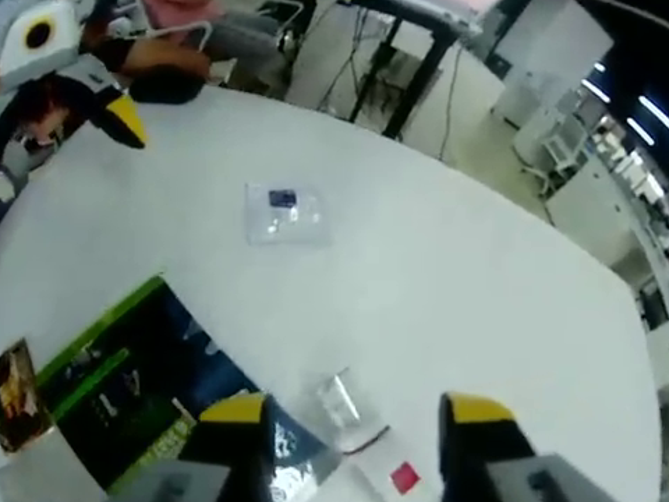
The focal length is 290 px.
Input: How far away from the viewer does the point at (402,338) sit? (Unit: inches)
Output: Approx. 7.7 in.
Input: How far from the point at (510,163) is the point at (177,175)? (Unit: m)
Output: Approx. 3.153 m.
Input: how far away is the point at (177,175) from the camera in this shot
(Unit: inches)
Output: Approx. 8.5 in.
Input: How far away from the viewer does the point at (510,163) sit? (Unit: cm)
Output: Approx. 254.6 cm.
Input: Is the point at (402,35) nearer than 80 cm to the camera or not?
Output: No.
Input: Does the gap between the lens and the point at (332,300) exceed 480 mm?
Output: No.
